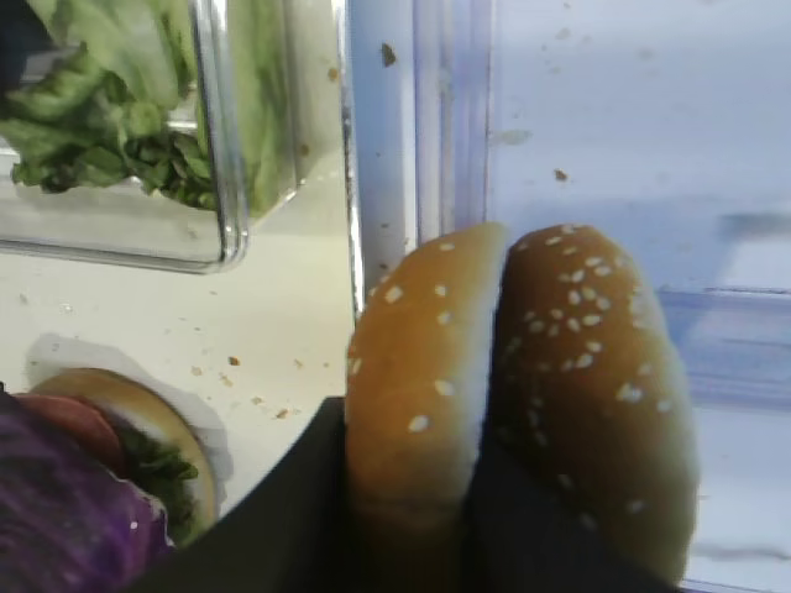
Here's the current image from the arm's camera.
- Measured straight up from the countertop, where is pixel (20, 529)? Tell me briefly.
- Pixel (20, 529) is 1.9 inches above the countertop.
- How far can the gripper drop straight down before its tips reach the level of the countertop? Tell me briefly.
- The tool tip's height over the countertop is 3.0 inches.
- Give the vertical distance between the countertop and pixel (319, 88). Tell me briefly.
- Relative to the countertop, the height of pixel (319, 88) is 0.0 inches.
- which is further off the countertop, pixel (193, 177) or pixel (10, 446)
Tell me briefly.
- The one that's higher is pixel (10, 446).
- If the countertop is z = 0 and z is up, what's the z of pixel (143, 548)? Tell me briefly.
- Measured up from the countertop, pixel (143, 548) is at 1.6 inches.
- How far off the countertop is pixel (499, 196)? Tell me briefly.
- Relative to the countertop, the height of pixel (499, 196) is 0.0 inches.
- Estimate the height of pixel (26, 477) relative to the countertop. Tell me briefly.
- Measured up from the countertop, pixel (26, 477) is at 1.7 inches.
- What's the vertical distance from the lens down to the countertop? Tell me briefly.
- The camera is 6.7 inches above the countertop.
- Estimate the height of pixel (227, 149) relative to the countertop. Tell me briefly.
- Pixel (227, 149) is 2.0 inches above the countertop.
